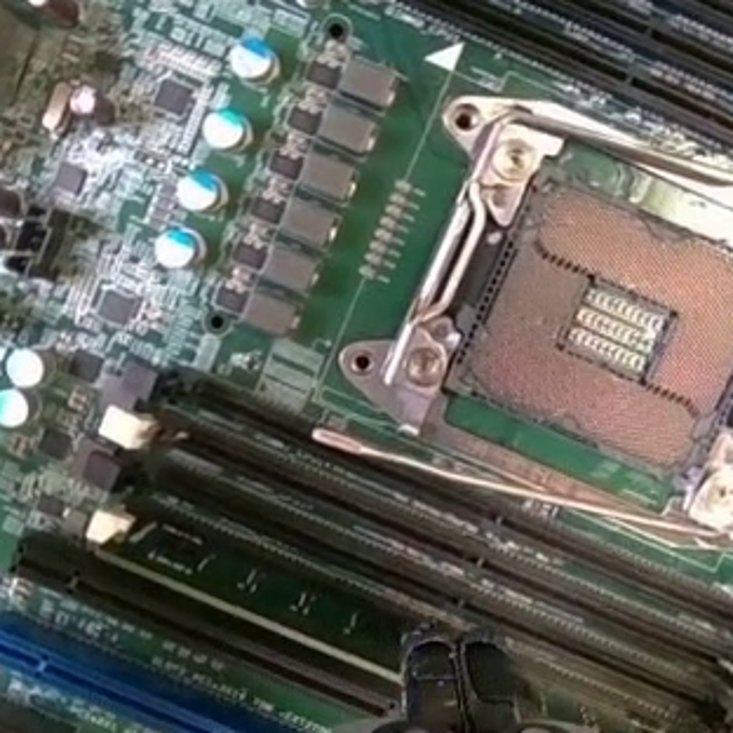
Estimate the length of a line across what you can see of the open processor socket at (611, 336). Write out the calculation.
Physical span ~ 6.3 cm
Edge pixels: (578, 439), (671, 154)
Span in pixels = sqrt((671 - 578)**2 + (439 - 154)**2) = 300 px
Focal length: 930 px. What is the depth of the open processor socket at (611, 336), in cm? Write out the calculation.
Distance from the camera = focal length * physical span / span in pixels = 930 * 6.3 / 300 = 19.5 cm
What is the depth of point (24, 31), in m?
0.190
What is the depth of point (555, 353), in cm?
19.7
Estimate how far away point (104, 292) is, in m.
0.200
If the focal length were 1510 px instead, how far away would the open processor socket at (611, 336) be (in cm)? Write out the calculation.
Distance from the camera = focal length * physical span / span in pixels = 1510 * 6.3 / 300 = 31.7 cm
